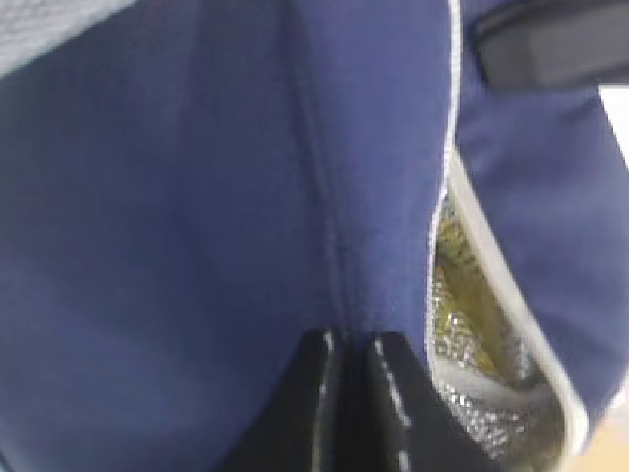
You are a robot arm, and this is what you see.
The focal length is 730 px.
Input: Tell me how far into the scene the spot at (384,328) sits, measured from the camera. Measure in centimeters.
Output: Its depth is about 11.5 centimeters.
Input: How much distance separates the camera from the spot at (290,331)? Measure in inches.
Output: Maybe 4.7 inches.
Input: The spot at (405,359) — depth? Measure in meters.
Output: Maybe 0.105 meters.
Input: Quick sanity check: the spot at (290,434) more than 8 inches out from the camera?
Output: No
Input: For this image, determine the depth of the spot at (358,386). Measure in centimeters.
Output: Approximately 10.8 centimeters.
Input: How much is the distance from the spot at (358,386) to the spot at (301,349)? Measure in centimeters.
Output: approx 1.0 centimeters
